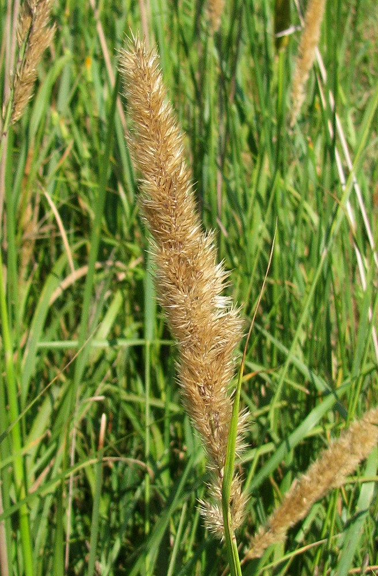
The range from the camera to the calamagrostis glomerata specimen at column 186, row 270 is 28.7 cm.
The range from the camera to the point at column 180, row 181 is 28.4 cm.
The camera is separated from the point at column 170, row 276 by 28.8 cm.
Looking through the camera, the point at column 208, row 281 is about 28.9 cm away.
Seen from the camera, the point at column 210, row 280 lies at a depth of 28.9 cm.
